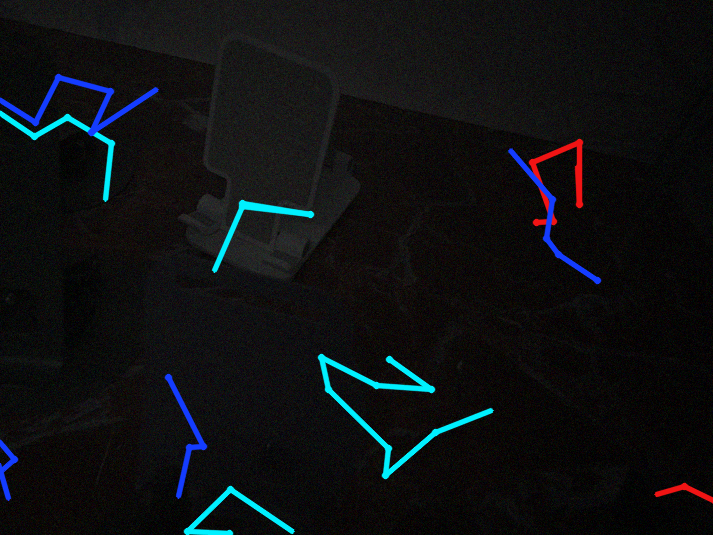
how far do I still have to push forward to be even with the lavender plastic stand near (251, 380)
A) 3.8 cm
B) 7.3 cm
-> A
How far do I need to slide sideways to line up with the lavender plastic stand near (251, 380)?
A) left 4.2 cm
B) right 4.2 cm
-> A
